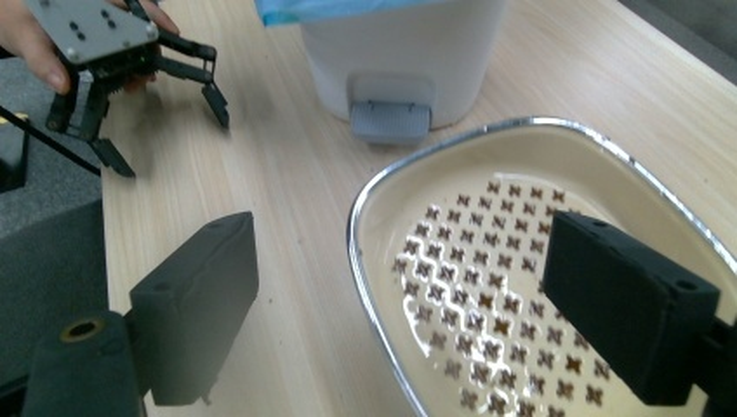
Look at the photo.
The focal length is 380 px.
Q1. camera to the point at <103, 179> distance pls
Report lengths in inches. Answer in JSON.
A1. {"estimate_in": 13.6}

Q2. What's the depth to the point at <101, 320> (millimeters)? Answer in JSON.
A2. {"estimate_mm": 63}

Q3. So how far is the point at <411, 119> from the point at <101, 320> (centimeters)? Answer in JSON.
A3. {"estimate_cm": 29.2}

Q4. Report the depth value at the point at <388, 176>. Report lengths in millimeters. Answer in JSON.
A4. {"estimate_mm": 176}

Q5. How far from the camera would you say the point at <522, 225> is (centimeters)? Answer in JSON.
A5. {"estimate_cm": 18.9}

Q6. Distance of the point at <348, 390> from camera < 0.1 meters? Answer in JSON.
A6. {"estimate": false}

